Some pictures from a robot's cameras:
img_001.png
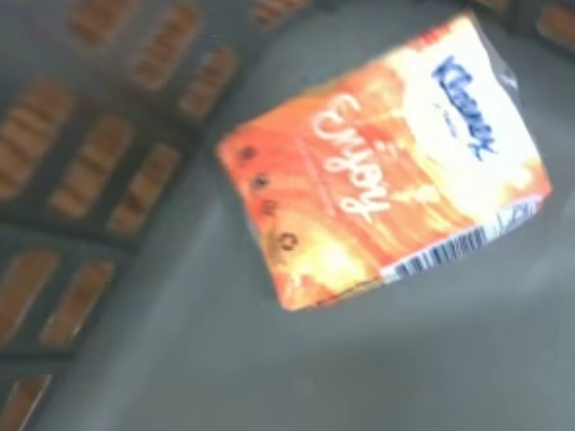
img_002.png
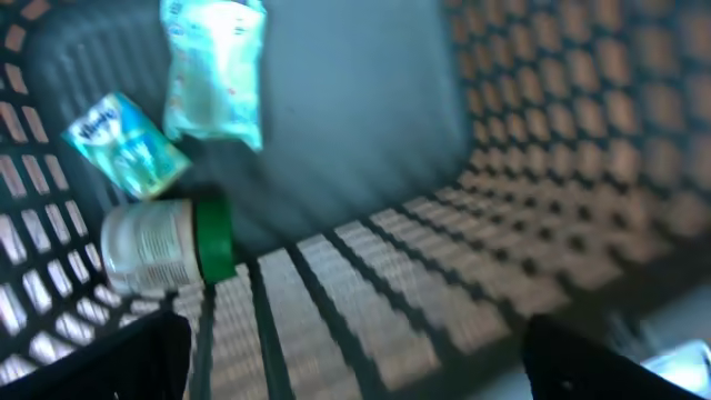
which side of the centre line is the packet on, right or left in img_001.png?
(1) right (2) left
(1) right
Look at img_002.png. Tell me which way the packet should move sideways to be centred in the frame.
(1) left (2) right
(2) right
